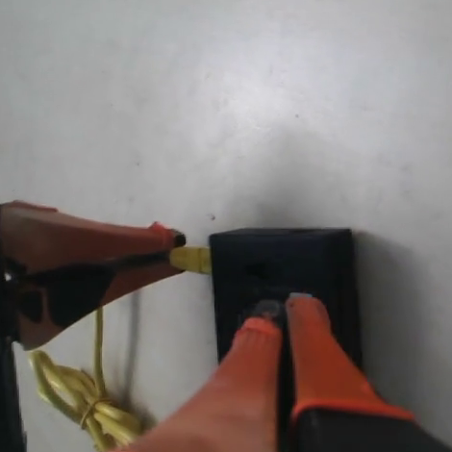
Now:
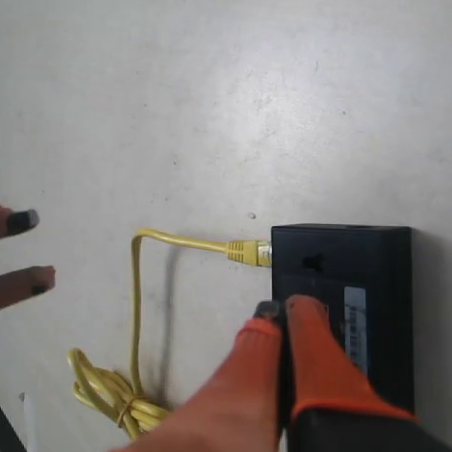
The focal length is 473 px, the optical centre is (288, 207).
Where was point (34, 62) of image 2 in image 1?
[4, 61]
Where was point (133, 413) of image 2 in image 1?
[96, 415]
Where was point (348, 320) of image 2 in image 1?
hidden
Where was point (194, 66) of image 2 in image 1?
[156, 67]
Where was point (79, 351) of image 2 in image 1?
[41, 352]
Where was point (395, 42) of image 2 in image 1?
[344, 47]
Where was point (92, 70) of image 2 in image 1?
[60, 69]
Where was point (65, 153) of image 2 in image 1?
[34, 152]
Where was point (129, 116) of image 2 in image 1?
[94, 116]
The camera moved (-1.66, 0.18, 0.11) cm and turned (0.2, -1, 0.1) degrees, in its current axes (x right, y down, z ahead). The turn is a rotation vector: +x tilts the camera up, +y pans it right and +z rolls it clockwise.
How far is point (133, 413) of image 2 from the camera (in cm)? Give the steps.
In image 1: (96, 415)
Lens distortion: small
Without the rotation = (96, 415) rotated by (-0.2, 1, -0.1) degrees = (106, 416)
Disparity in x = 106 − 133 = -27 px
Pixels from centre = 106 − 288 = -182 px
Depth = (focal length × move right − pixels from centre × move ahead) / disparity = (473 × (-1.66) − (-182) × 0.11) / (-27) = (-785.18 − (-20.02)) / (-27) = -765.16 / (-27) = 28.3 cm
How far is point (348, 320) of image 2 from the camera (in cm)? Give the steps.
In image 1: hidden, so can't triangulate
Depth by eye ≈ 16.0 cm
